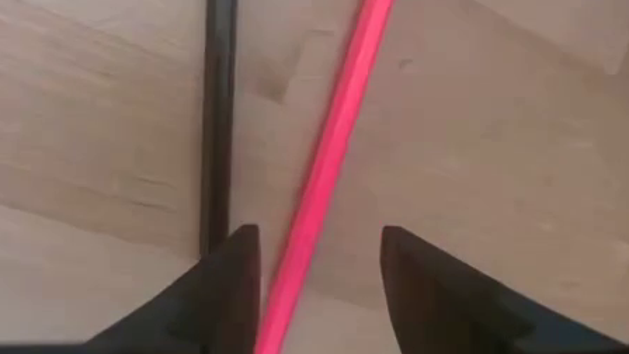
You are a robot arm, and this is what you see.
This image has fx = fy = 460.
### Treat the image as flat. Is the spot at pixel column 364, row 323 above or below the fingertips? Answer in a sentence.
The spot at pixel column 364, row 323 appears below the fingertips in the image.

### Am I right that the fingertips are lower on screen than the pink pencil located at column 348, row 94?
Yes.

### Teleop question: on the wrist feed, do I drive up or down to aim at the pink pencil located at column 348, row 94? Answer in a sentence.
Move the hand up.

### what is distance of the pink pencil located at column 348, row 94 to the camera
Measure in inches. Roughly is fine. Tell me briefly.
5in from the camera.

